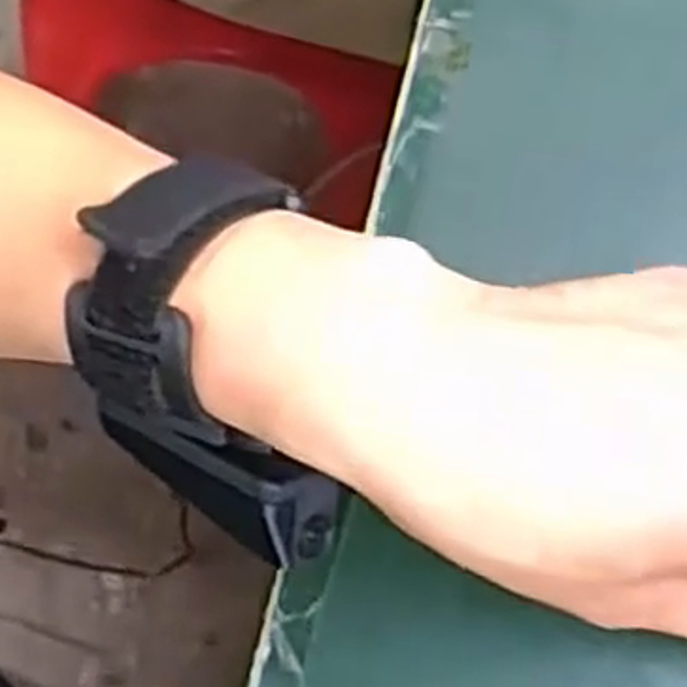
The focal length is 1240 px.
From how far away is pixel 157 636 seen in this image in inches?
40.41

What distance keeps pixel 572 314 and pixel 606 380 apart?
0.062 ft

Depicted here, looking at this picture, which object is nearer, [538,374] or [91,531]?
[538,374]

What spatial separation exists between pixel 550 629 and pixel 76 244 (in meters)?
0.15

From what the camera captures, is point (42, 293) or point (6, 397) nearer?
point (42, 293)

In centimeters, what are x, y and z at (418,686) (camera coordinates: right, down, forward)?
(1.9, 8.5, 32.0)

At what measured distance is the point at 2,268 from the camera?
0.960 ft

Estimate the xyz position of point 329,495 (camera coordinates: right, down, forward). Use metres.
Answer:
(-0.003, 0.037, 0.311)

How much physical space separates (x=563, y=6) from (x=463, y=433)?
214 millimetres

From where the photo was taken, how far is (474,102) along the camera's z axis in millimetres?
421

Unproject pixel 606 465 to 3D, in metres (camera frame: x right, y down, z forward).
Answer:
(0.053, 0.024, 0.255)

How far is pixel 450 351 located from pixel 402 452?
0.078ft

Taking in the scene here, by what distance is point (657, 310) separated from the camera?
27.6 centimetres

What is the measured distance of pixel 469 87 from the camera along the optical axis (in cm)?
42.0

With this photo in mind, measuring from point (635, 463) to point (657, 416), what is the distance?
12mm

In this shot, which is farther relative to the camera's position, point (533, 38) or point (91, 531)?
point (91, 531)

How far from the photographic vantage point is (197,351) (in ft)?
0.89

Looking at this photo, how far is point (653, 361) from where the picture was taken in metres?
0.26

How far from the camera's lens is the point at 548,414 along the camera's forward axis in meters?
0.26

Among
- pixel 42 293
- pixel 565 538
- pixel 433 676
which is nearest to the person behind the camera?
pixel 565 538

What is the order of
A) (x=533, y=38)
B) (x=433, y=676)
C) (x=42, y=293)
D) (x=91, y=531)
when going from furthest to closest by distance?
(x=91, y=531) → (x=533, y=38) → (x=433, y=676) → (x=42, y=293)

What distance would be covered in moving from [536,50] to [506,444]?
0.20 metres

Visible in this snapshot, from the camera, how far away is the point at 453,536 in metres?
0.26
